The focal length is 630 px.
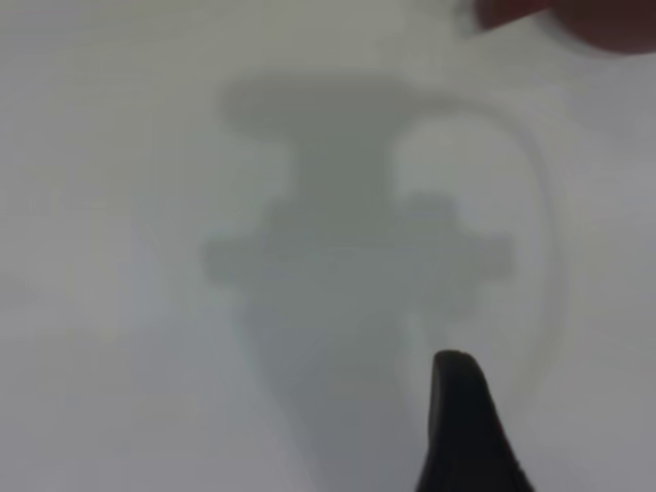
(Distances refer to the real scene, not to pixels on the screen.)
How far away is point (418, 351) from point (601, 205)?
11.9cm

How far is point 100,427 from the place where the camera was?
342mm

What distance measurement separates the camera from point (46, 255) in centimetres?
32.8

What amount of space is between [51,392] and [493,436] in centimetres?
30.5

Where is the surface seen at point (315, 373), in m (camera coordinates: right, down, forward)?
(-0.011, 0.064, 0.336)

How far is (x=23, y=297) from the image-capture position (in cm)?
33.2

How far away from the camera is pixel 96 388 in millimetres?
339

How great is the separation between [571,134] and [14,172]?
28.1 centimetres

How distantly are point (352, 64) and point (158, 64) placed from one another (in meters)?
0.096

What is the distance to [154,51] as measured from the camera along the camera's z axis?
312mm

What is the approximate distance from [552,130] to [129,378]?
0.833 ft

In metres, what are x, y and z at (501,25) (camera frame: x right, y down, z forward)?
(0.081, -0.111, 0.306)

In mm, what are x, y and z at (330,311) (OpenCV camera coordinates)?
(-2, 30, 330)

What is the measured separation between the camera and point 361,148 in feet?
1.041

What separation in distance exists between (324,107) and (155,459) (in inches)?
8.25

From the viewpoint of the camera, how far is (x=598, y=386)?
1.098ft

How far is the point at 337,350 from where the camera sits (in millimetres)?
333

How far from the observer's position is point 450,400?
0.346ft
